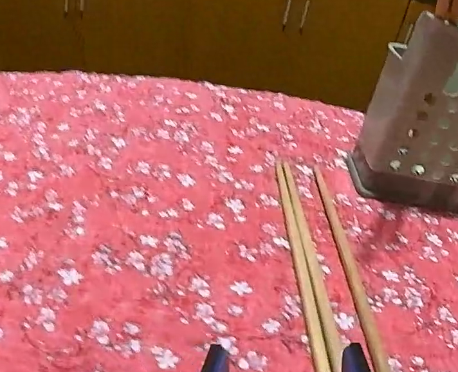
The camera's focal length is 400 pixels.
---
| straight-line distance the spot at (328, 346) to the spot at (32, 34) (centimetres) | 151.3 |
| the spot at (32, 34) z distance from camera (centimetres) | 127.9 |
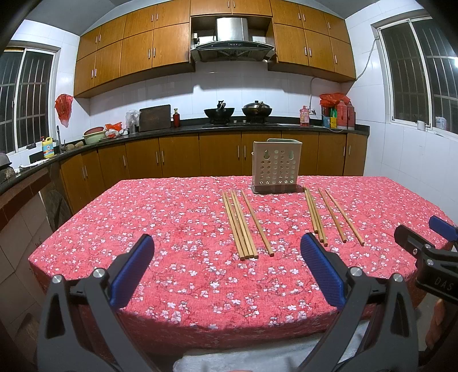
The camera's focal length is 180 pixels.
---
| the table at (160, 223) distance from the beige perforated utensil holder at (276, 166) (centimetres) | 32.3 |
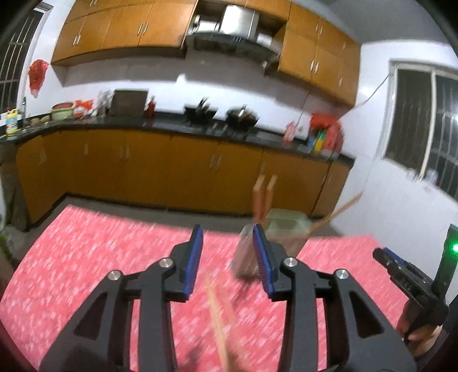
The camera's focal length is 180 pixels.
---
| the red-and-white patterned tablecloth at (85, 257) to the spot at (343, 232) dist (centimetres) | 224.4 |
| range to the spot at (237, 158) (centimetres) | 142.3 |
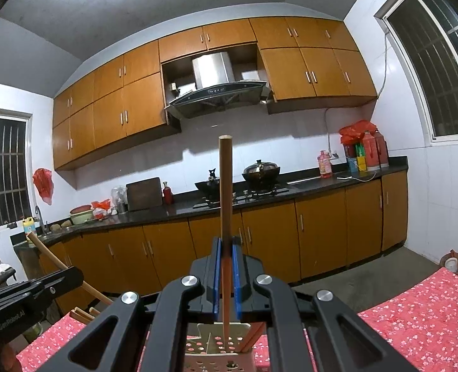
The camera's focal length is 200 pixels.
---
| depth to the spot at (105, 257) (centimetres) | 143.4 |
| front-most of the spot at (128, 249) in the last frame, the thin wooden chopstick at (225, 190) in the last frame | thin wooden chopstick at (225, 190) in the last frame |
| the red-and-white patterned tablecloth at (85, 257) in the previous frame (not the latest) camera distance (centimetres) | 26.8 |
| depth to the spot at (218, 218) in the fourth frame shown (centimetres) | 133.3 |
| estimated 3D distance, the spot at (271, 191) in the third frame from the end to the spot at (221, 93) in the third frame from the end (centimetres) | 180.4 |
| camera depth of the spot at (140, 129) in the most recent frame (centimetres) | 153.4 |
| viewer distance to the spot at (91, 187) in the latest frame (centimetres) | 201.0 |
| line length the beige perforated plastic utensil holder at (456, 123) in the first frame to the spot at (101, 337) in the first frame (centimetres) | 25.5 |
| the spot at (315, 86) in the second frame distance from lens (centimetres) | 186.2 |
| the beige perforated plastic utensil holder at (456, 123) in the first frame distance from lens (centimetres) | 24.0 |
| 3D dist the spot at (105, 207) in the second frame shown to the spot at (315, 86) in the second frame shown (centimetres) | 251.8 |
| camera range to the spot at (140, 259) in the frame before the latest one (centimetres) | 32.5 |
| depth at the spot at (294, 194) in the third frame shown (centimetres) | 168.7 |
